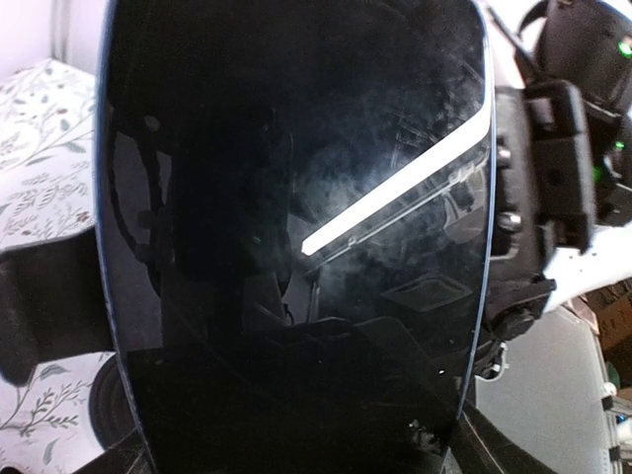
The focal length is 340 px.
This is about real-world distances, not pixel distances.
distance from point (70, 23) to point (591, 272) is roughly 83.8 cm
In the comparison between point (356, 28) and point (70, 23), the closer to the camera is point (356, 28).
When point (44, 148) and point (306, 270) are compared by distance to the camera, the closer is point (306, 270).
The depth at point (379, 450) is 6.2 cm.
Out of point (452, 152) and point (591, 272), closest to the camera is point (452, 152).
